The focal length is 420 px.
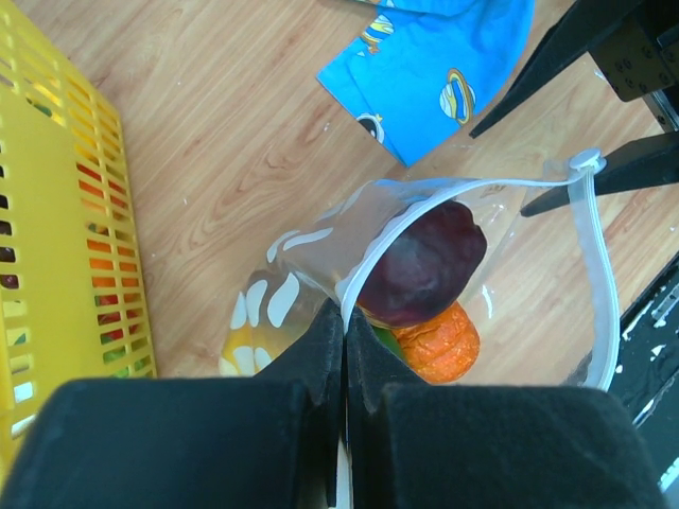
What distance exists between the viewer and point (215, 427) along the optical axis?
32 mm

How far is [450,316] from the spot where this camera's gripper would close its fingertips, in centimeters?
12.1

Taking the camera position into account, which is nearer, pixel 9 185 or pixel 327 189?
pixel 9 185

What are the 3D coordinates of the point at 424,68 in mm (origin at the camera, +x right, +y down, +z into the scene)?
(81, -195, 422)

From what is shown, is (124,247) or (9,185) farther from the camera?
(124,247)

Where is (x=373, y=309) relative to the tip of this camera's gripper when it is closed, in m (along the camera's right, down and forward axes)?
(0.014, 0.006, 0.052)

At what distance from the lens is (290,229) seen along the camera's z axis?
42.4cm

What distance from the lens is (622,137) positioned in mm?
422

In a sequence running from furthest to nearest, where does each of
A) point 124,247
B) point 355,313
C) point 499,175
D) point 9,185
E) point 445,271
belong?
point 499,175
point 124,247
point 9,185
point 445,271
point 355,313

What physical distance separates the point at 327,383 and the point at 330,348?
0.070ft

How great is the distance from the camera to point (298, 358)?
3.56 inches

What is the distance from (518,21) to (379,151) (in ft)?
0.566

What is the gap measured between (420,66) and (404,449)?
17.73 inches

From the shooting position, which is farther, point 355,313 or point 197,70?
point 197,70

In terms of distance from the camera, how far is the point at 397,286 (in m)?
0.195

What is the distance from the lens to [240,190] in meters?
0.427

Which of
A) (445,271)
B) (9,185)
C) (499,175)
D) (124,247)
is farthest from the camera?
(499,175)

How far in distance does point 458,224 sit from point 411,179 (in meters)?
0.227

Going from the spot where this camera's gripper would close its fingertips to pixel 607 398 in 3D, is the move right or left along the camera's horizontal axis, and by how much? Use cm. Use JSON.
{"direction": "right", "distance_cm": 2.3}

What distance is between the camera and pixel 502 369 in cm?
41.4

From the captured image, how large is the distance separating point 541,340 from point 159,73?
483mm

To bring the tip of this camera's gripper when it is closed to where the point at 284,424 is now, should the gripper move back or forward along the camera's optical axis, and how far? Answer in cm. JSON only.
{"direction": "back", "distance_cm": 11.4}

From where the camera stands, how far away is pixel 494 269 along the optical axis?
41.9 cm

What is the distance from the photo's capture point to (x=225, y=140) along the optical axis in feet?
1.410

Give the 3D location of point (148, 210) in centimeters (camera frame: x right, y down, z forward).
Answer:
(-20.6, -5.0, 42.8)

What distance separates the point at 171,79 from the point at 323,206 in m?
0.211

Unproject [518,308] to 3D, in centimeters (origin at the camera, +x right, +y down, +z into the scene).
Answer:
(17.4, 5.0, 41.7)
